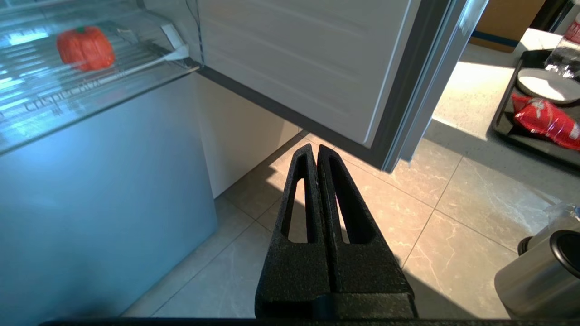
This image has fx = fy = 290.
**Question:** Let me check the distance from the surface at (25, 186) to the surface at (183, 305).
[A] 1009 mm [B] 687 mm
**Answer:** [B] 687 mm

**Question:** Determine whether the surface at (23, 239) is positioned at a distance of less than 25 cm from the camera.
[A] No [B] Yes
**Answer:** [A] No

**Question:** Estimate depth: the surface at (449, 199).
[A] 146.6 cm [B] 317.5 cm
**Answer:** [A] 146.6 cm

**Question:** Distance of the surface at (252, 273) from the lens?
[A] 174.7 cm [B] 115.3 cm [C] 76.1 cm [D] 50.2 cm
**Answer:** [B] 115.3 cm

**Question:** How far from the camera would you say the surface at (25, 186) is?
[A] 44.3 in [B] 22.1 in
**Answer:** [B] 22.1 in

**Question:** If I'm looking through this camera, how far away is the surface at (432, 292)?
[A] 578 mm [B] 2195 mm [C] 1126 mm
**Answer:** [C] 1126 mm

